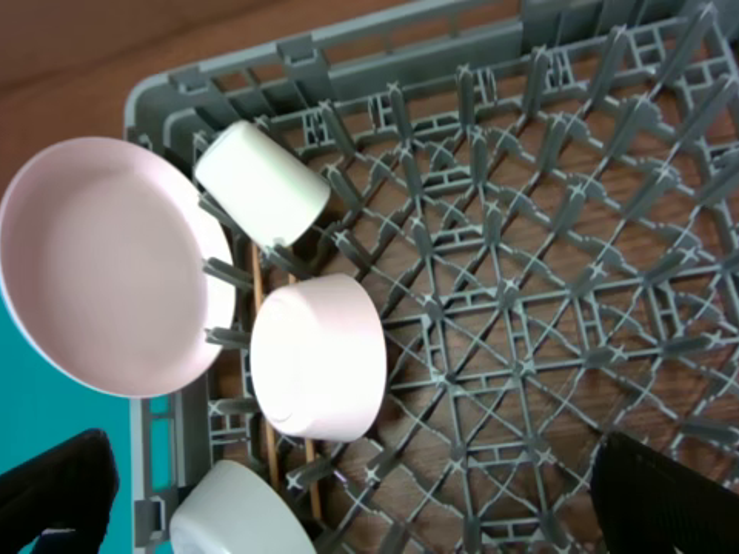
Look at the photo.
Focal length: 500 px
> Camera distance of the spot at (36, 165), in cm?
Roughly 29.7 centimeters.
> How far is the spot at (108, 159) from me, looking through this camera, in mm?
Roughly 351 millimeters.
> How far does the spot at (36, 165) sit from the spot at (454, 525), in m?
Roughly 0.376 meters.
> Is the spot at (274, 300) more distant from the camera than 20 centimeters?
Yep.
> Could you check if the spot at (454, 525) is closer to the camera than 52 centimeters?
Yep.
